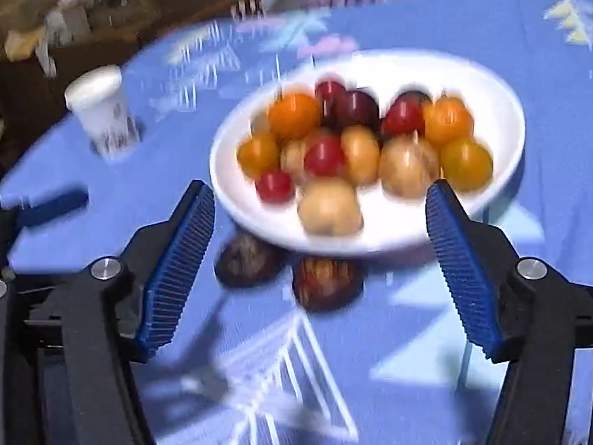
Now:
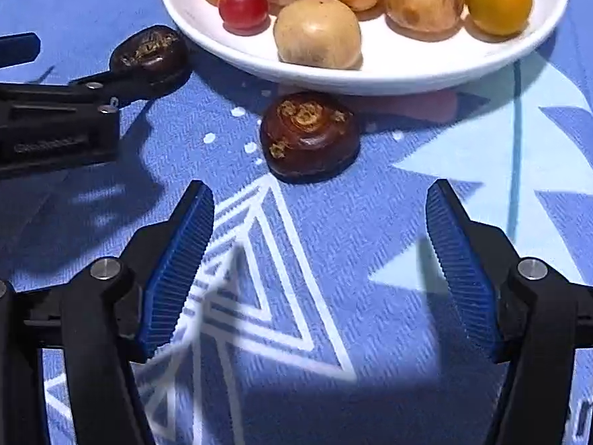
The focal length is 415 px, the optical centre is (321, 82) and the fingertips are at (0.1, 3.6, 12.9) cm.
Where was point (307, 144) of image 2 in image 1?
[324, 289]
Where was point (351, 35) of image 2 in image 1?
[352, 212]
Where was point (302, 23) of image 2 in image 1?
[317, 205]
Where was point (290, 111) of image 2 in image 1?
[310, 265]
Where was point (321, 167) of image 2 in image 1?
[334, 304]
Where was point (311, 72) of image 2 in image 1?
[324, 243]
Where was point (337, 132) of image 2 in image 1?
[345, 280]
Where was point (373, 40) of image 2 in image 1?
[370, 208]
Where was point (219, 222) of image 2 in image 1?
[266, 342]
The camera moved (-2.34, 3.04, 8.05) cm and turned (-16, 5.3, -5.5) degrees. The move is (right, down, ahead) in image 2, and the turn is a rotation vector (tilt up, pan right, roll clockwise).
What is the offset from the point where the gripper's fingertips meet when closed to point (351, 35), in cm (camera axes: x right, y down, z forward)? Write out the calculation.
Same point in image 1: (352, 212)
Lens distortion: too large to triangulate
Depth by eye ≈ 18.9 cm
Right of the camera = (x - centre x) × depth / focal length = (351 - 321) × 18.9 / 415 = 1.4 cm
Down from the camera = (y - centre y) × depth / focal length = (35 - 82) × 18.9 / 415 = -2.1 cm
From the fingertips = (right, down, depth) - fingertips = (1.4, -2.1, 18.9) - (0.1, 3.6, 12.9) = (1.3, -5.7, 6.0) cm
Would the fingertips close on that exact spot? no
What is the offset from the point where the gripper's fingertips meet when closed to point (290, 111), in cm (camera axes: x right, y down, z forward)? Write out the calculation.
Same point in image 1: (310, 265)
Lens distortion: too large to triangulate
Depth by eye ≈ 17.5 cm
Right of the camera = (x - centre x) × depth / focal length = (290 - 321) × 17.5 / 415 = -1.3 cm
Down from the camera = (y - centre y) × depth / focal length = (111 - 82) × 17.5 / 415 = 1.2 cm
From the fingertips = (right, down, depth) - fingertips = (-1.3, 1.2, 17.5) - (0.1, 3.6, 12.9) = (-1.4, -2.4, 4.6) cm
Would the fingertips close on that exact spot? no
